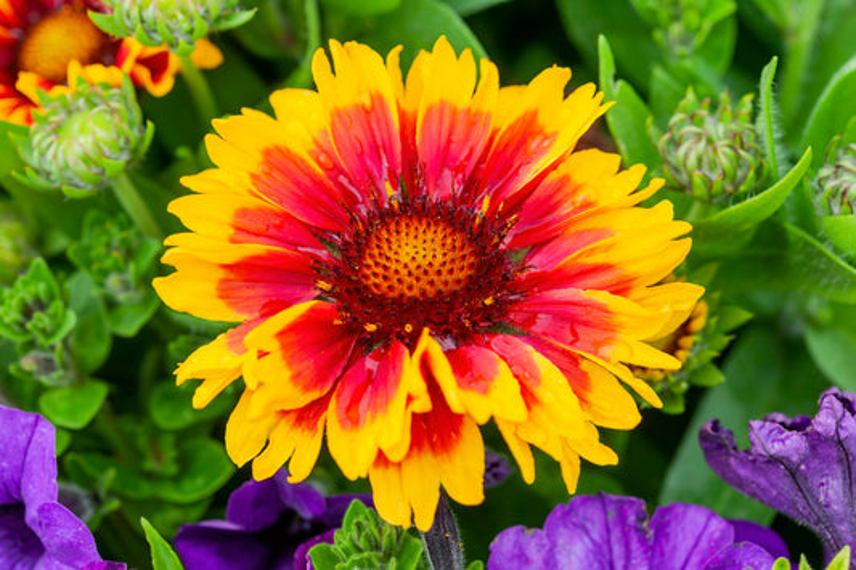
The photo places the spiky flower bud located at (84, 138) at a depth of 25.3 cm.
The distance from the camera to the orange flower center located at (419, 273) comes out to 24.5 cm.
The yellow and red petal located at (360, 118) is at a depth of 24.5 cm.
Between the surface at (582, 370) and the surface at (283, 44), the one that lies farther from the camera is the surface at (283, 44).
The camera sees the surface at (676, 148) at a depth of 25.7 cm.
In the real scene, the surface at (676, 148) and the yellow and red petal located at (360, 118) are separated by 4.8 cm, point to point.
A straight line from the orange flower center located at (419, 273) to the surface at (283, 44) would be 7.8 cm long.
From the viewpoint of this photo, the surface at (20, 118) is 26.1 cm away.
